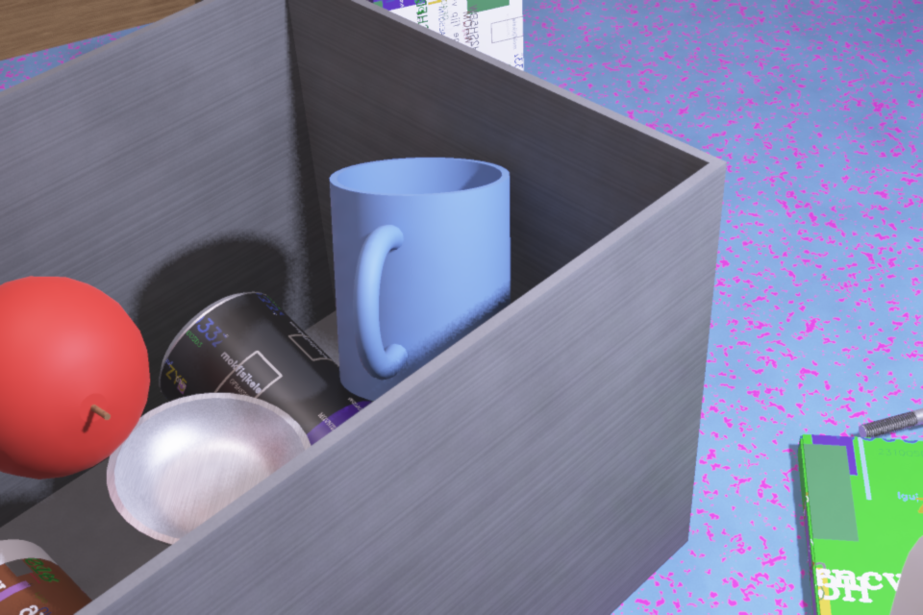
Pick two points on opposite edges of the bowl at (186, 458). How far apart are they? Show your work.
Real span ≈ 7.7 cm
Opposite edges: (117, 508), (266, 403)
Apparent span = √((266 − 117)² + (508 − 403)²) = 182 px
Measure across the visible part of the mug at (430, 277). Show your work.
Real span ≈ 7.3 cm
Opposite edges: (334, 282), (509, 273)
Apparent span = √((509 − 334)² + (282 − 273)²) = 175 px
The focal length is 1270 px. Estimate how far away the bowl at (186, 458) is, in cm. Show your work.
Distance from the camera = focal length × real span / apparent span = 1270 × 7.7 / 182 = 53.7 cm
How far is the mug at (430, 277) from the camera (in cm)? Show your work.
Distance from the camera = focal length × real span / apparent span = 1270 × 7.3 / 175 = 53.0 cm
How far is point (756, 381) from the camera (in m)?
0.692
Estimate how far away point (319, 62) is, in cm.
62.8
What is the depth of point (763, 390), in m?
0.687
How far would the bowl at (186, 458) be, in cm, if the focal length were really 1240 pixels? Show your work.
Distance from the camera = focal length × real span / apparent span = 1240 × 7.7 / 182 = 52.5 cm
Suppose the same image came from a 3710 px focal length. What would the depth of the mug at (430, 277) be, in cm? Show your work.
Distance from the camera = focal length × real span / apparent span = 3710 × 7.3 / 175 = 154.8 cm
